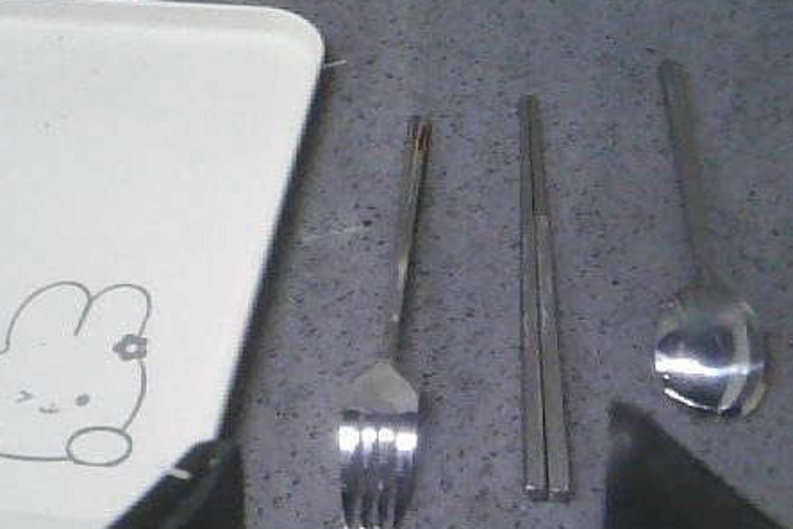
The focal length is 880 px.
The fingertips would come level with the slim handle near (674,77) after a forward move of 30 centimeters.
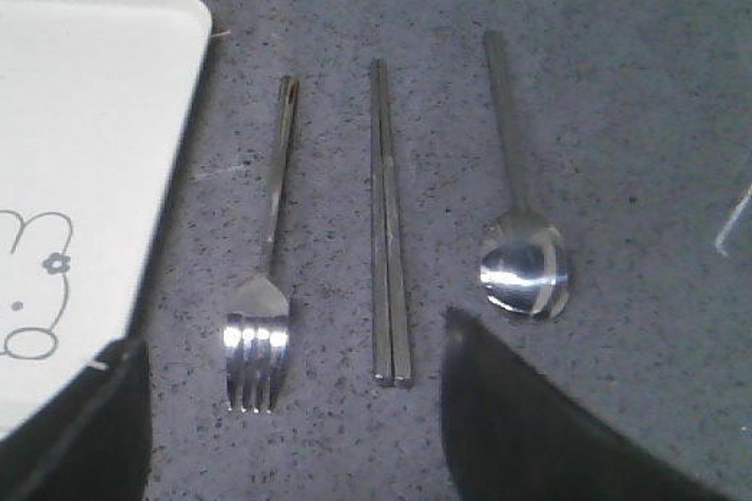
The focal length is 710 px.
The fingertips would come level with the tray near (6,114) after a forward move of 26 centimeters.
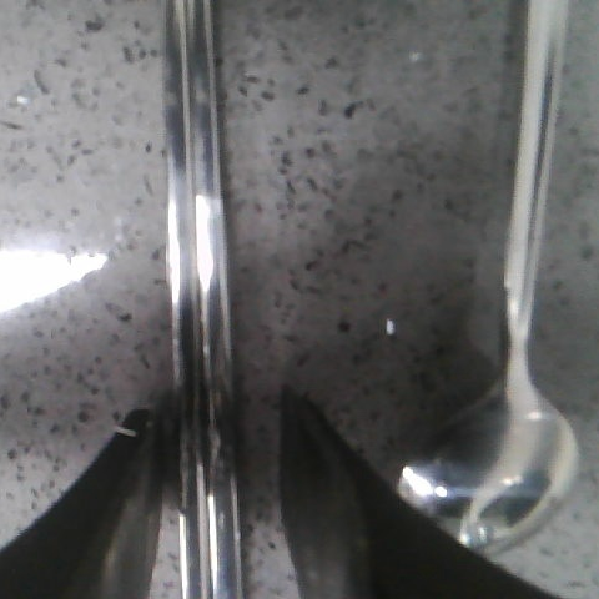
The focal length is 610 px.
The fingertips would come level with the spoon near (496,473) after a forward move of 1 centimeter.
